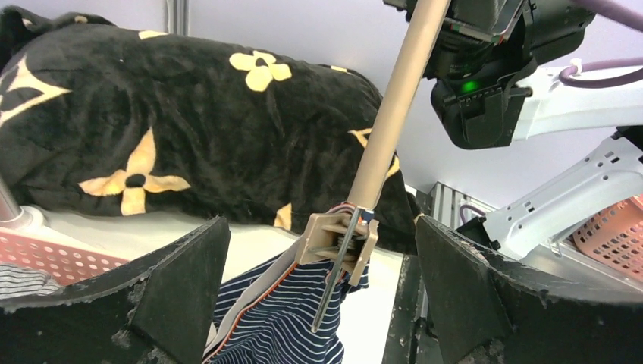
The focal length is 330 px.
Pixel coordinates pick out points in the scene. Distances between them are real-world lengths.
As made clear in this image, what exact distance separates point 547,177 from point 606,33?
295mm

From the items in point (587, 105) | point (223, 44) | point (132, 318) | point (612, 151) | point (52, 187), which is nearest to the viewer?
point (132, 318)

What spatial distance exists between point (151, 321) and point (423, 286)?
1.803 ft

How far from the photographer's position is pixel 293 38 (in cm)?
73.1

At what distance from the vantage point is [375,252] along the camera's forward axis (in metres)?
0.587

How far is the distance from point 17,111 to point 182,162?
0.185 m

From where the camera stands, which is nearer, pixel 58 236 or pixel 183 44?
pixel 58 236

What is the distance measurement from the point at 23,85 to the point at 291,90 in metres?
0.334

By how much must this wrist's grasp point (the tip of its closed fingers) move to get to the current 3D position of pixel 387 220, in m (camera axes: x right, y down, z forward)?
(0.104, 0.045, 0.408)

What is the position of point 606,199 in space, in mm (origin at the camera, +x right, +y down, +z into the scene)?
(330, 20, 383)

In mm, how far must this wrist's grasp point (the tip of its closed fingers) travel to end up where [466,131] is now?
212

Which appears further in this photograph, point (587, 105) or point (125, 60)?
point (125, 60)

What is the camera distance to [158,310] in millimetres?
84

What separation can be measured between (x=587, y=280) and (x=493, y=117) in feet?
2.091

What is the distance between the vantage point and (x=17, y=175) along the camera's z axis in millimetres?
388

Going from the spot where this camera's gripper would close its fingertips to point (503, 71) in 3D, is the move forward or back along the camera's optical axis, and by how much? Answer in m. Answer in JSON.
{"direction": "forward", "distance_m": 0.133}

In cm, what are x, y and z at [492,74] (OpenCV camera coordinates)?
(14.6, -9.5, 28.6)

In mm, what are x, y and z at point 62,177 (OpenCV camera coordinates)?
(-339, -7, 417)

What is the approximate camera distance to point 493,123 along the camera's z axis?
0.973 feet

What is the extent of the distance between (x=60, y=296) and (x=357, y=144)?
0.468 m

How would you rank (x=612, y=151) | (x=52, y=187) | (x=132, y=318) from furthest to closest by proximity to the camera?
(x=52, y=187)
(x=612, y=151)
(x=132, y=318)

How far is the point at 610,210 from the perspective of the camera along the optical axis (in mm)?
705

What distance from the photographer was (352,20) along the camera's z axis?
2.209 feet

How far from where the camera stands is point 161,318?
8.6 cm

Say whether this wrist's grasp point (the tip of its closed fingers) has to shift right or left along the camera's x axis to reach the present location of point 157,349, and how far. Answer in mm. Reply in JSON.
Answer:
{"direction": "left", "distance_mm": 42}

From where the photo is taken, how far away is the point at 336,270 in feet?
0.419

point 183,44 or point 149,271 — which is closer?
point 149,271
